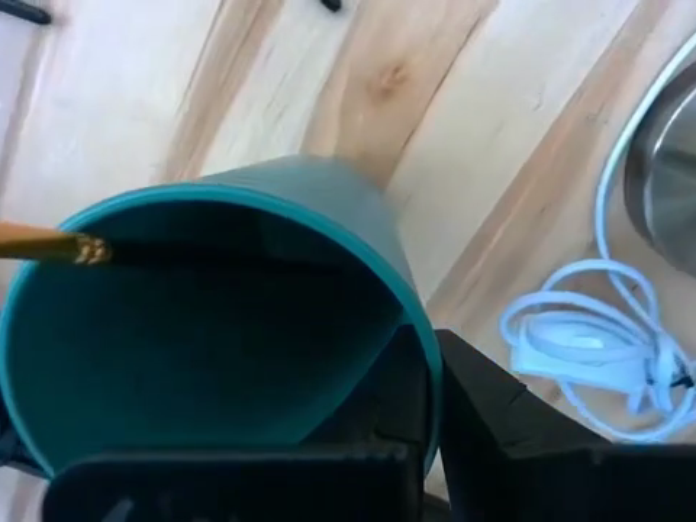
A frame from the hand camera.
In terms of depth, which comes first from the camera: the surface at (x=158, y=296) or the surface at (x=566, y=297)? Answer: The surface at (x=158, y=296).
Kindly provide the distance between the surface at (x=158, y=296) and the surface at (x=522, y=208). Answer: Approximately 14.7 centimetres.
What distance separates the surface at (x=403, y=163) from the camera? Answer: Approximately 19.3 centimetres.
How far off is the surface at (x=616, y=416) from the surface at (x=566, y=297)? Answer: Approximately 9.5 centimetres.
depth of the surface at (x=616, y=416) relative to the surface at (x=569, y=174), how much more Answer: Approximately 4.2 centimetres.
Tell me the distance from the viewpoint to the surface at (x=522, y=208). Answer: Approximately 19.8 centimetres.
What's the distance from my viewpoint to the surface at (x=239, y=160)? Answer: Approximately 19.5 centimetres.
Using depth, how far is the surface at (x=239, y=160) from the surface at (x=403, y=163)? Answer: Approximately 6.7 centimetres.
